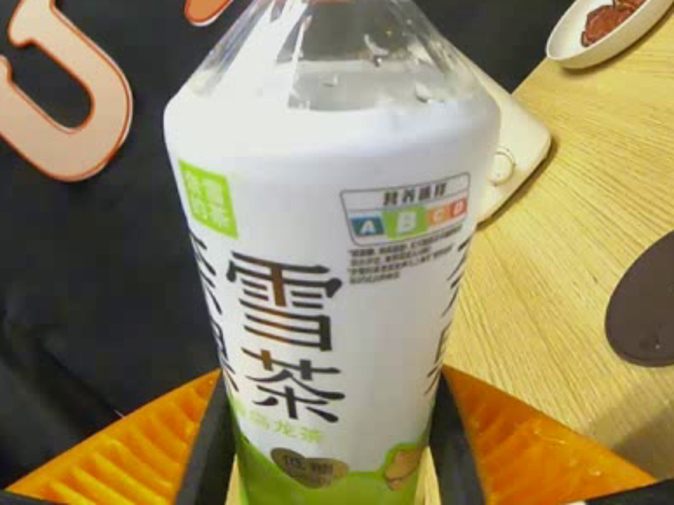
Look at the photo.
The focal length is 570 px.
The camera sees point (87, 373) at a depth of 96 centimeters.
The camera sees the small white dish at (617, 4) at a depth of 52 centimeters.
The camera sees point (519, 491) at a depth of 10 centimeters.
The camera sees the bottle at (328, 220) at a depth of 8 centimeters.
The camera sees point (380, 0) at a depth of 8 centimeters.
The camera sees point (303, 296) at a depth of 9 centimeters.
